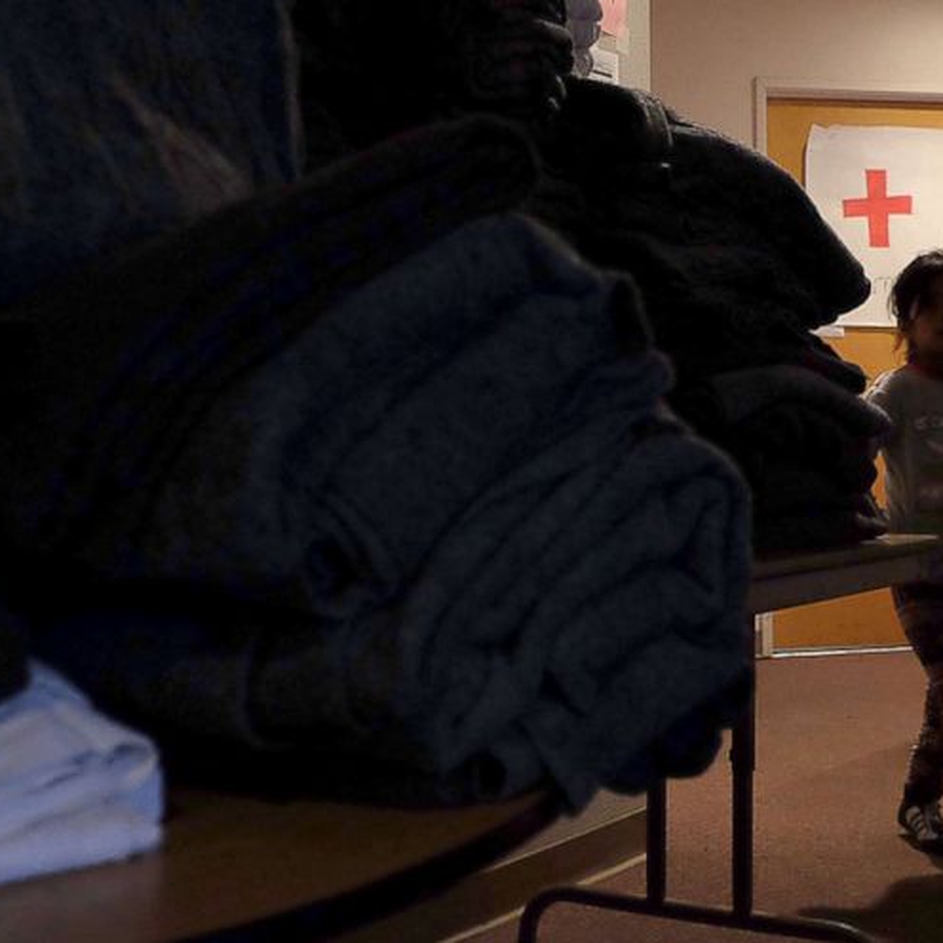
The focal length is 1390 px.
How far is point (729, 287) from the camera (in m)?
1.153
